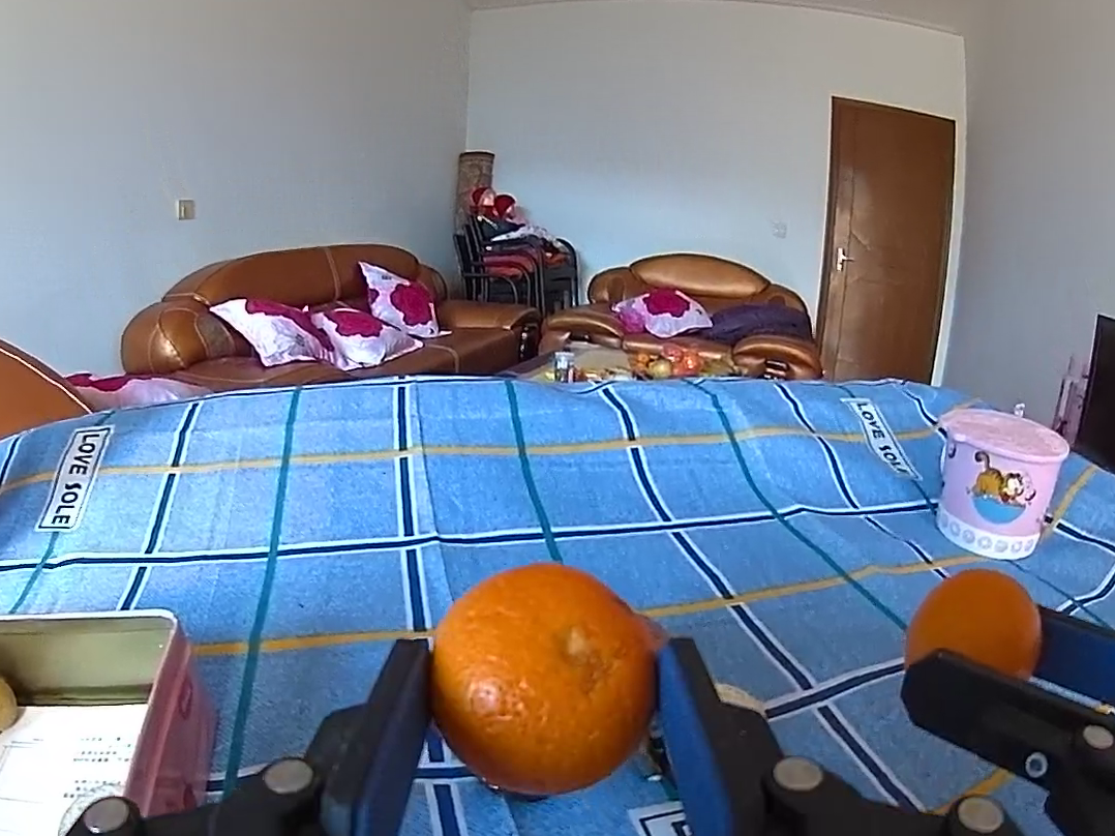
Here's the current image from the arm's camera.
### If air were blown at the tin @ (42, 647) from the outside inward toward the photo's middle, which way would the tin @ (42, 647) be pushed, right or left?
right

### If the hand sits mid-frame, which side of it, right or left, has less room to spare because of the tin @ (42, 647)?
left

